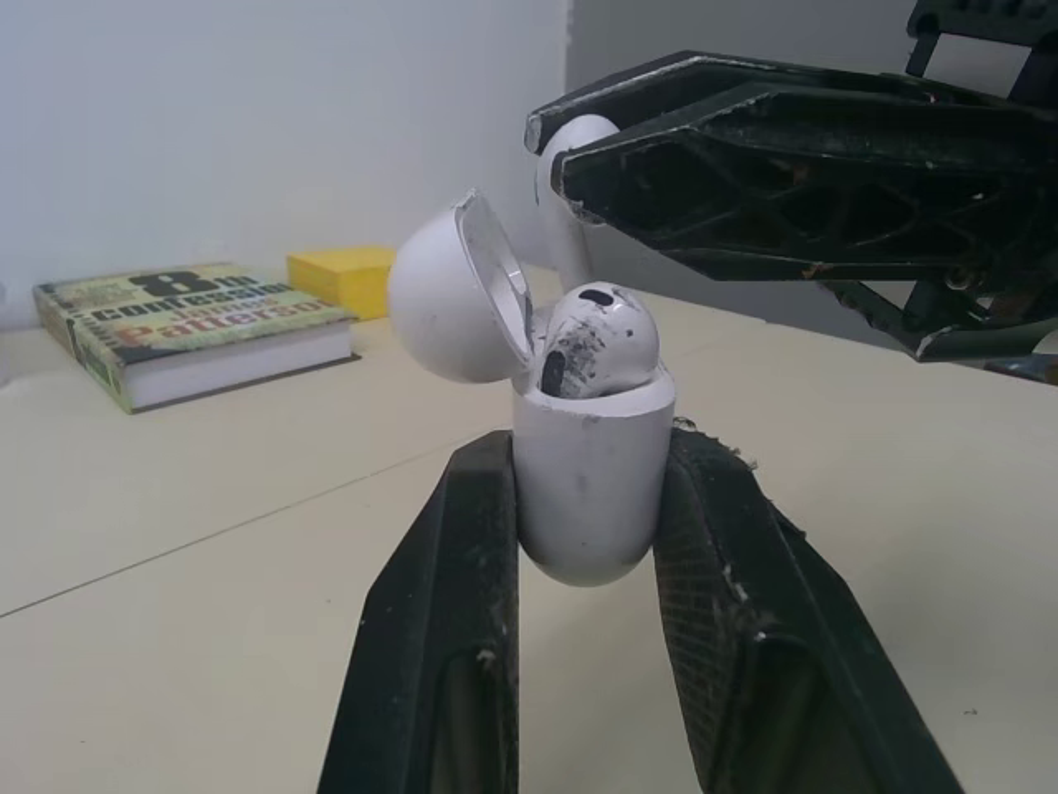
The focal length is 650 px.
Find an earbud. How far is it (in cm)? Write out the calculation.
Position in the image: (600, 343)
Endpoints: (546, 339), (658, 339)
Span in pixels = 658 − 546 = 112 px
Physical span ≈ 1.4 cm
Depth = focal length × physical span ÷ span in pixels = 650 × 1.4 ÷ 112 = 8.1 cm
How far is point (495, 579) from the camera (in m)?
0.063
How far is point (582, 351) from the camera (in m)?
0.075
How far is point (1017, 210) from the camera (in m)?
0.096
